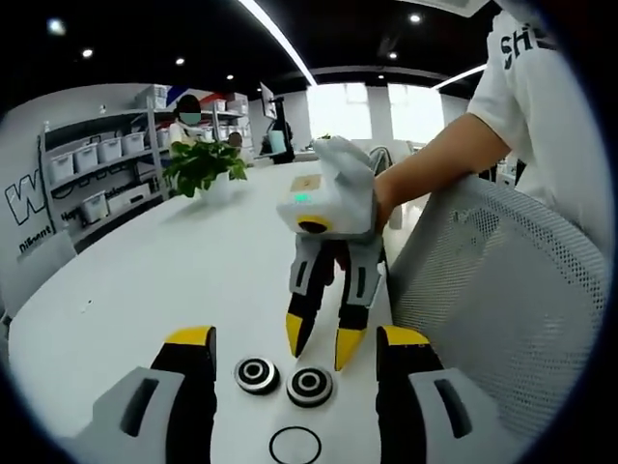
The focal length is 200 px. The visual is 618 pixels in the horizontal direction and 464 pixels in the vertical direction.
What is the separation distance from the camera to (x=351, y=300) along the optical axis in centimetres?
17.0

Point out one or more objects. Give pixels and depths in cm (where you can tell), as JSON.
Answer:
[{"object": "loose black rubber ring", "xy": [294, 445]}, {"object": "potted plant", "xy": [201, 167], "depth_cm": 68.7}]

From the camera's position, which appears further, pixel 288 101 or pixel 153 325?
pixel 288 101

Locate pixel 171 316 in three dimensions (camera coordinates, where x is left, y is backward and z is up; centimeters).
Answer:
(20.5, -24.6, -12.4)

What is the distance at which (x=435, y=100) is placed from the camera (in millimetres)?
4025

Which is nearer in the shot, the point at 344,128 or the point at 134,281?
the point at 134,281

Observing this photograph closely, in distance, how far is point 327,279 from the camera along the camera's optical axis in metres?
0.226

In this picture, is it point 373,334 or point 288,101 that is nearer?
point 373,334

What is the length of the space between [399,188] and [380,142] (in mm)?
5671

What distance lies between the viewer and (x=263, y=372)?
158 millimetres

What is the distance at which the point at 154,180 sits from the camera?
7.161 ft

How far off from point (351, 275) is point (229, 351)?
166mm

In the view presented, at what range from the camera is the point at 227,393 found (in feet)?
0.485

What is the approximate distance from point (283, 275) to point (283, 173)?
1100mm

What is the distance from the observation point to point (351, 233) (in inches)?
6.40

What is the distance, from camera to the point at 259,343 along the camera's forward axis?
211mm

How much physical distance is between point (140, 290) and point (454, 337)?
502mm

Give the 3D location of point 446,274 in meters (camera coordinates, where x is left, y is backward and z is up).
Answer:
(-0.162, -0.190, -0.044)
